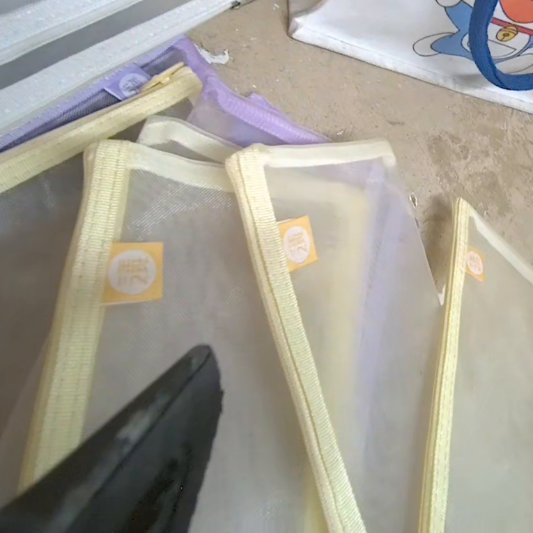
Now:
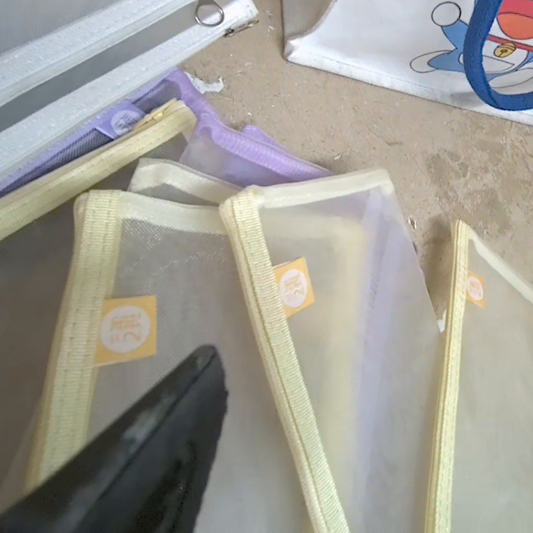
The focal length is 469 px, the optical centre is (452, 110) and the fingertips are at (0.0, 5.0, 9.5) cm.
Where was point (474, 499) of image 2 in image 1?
[472, 471]
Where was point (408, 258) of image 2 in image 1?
[409, 230]
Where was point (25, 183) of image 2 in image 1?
[35, 136]
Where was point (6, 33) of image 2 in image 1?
out of view
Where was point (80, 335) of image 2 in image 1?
[88, 274]
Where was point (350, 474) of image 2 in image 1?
[350, 428]
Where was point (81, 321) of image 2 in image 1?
[90, 261]
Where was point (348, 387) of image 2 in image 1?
[348, 344]
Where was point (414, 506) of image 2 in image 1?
[413, 466]
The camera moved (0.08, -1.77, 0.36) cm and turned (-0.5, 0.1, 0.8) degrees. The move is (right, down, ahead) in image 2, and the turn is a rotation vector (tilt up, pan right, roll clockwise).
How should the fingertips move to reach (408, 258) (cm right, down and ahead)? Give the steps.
Match in image 1: (409, 230)
Lens distortion: small, but non-square pixels can throw off triangulation
Estimated depth: about 30.1 cm
Right of the camera: about -2.8 cm
Down from the camera: about 8.9 cm
Offset = (right, down, depth) - fingertips = (-2.8, 8.9, 30.1) - (0.0, 5.0, 9.5) = (-2.8, 3.9, 20.6) cm
Would the fingertips close on that exact spot? no
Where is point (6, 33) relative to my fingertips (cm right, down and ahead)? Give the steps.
Match in image 1: out of view, so can't triangulate
Estimated depth: about 20.6 cm
Right of the camera: about -19.6 cm
Down from the camera: about -3.2 cm
Offset = (right, down, depth) - fingertips = (-19.6, -3.2, 20.6) - (0.0, 5.0, 9.5) = (-19.6, -8.2, 11.1) cm
Would the fingertips close on that exact spot? no
